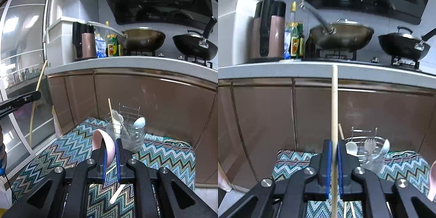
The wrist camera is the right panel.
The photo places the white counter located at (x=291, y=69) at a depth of 41 centimeters.
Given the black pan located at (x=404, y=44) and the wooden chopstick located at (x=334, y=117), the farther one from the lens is the black pan.
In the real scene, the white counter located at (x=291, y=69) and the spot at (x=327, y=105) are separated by 17 centimeters, point to point.
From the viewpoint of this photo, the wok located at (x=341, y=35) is 55 centimeters away.
